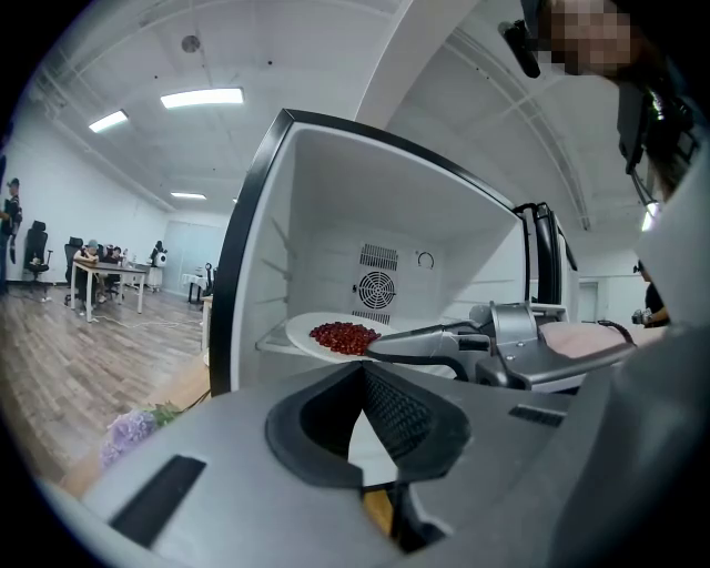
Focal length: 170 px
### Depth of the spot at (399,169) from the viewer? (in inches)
6.9 in

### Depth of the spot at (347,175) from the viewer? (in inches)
7.7 in

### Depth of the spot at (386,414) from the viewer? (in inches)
3.1 in

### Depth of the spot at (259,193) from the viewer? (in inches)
4.7 in

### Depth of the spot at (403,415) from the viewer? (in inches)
2.6 in

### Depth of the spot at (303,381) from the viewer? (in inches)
3.0 in

